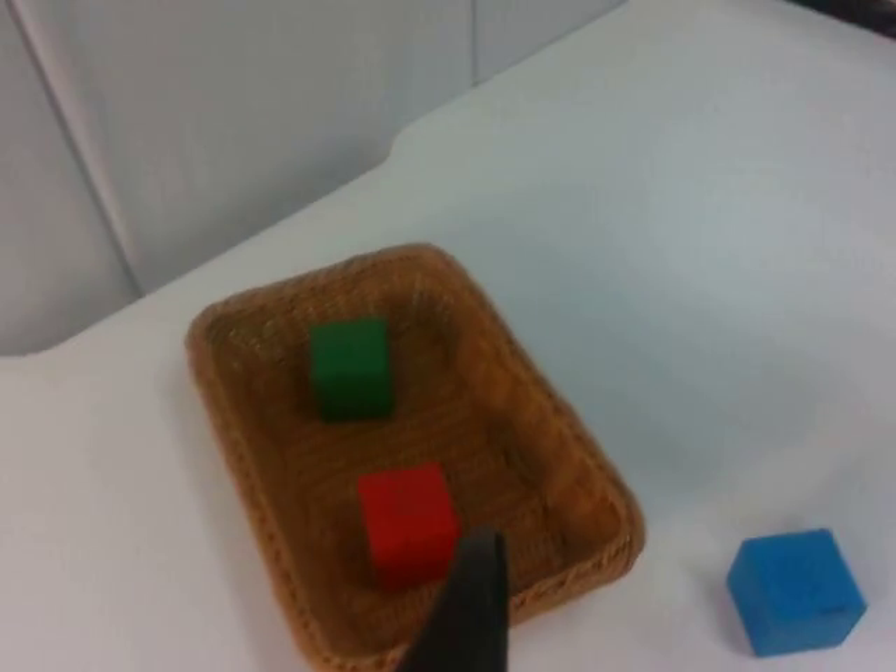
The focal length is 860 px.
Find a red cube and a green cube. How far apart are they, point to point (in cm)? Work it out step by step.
Red cube: pixel (412, 524), depth ~ 46.6 cm
Green cube: pixel (350, 350), depth ~ 55.4 cm
Offset in the image plane ~ 10.4 cm
Depth offset = 55.4 - 46.6 = 8.8 cm
Total distance = sqrt(offset in the image plane**2 + depth offset**2) = sqrt(10.4**2 + 8.8**2) = 13.6 cm
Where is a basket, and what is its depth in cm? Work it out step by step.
Location: (527, 475)
Opposite edges: (246, 509), (553, 391)
Apparent size = sqrt((553 - 246)**2 + (509 - 391)**2) = 329 px
Real size ~ 19.2 cm
Distance = focal length * real size / apparent size = 860 * 19.2 / 329 = 50.2 cm
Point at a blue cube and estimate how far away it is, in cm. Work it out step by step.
Location: (794, 591)
Opposite edges: (734, 601), (854, 584)
Apparent size = sqrt((854 - 734)**2 + (601 - 584)**2) = 121 px
Real size ~ 6.4 cm
Distance = focal length * real size / apparent size = 860 * 6.4 / 121 = 45.5 cm
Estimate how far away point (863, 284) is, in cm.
67.4
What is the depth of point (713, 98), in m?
0.859
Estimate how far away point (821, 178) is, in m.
0.767
